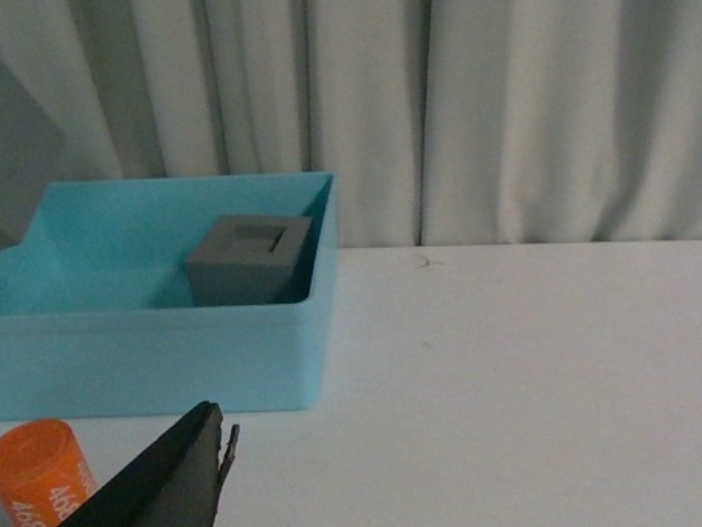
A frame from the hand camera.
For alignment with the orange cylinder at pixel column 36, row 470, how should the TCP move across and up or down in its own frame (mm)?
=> 203 mm to the left; 190 mm down
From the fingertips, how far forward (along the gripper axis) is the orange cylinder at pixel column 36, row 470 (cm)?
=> roughly 15.4 cm
